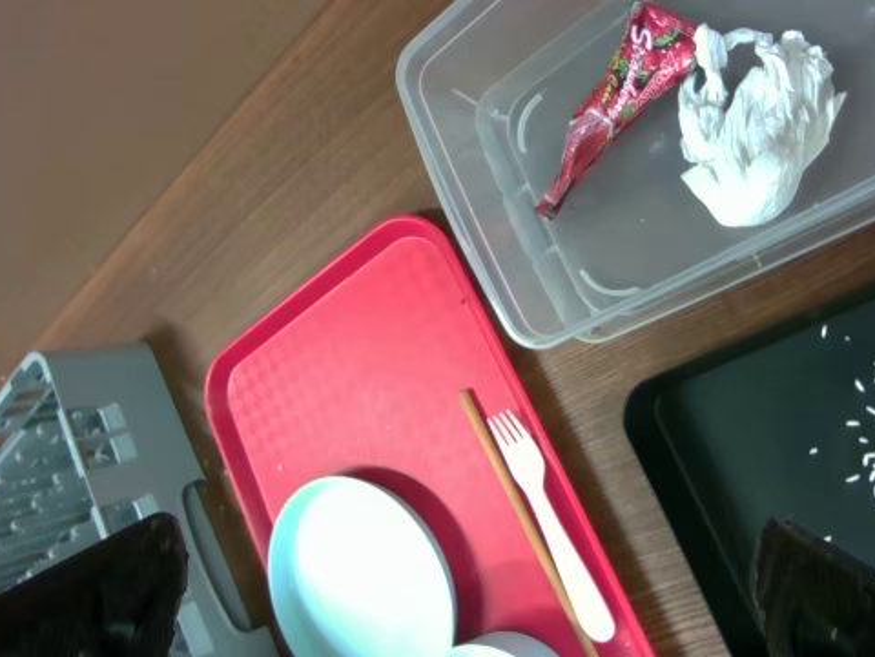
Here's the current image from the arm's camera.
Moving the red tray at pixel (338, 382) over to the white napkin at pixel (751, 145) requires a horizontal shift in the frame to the right.
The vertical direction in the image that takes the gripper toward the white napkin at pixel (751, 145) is up.
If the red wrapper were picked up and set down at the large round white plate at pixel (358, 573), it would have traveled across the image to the left.
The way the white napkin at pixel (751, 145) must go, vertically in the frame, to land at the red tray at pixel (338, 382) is down.
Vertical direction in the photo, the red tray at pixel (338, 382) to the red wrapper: up.
